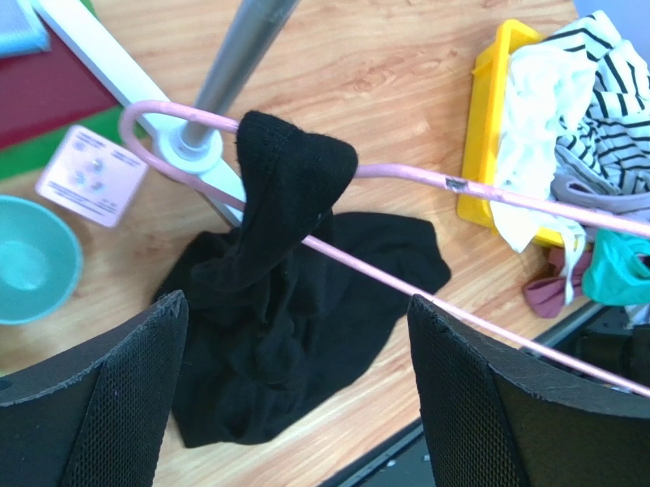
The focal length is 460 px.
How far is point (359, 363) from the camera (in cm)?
43.2
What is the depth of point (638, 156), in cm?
54.1
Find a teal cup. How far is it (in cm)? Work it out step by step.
Position in the image: (1, 260)
Edge pixels: (1, 195), (1, 323)
Span in the image = 323 - 195 = 128 px
Real span ≈ 9.0 cm
Depth = focal length · real span / span in the image = 460 · 9.0 / 128 = 32.3 cm
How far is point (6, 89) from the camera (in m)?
0.374
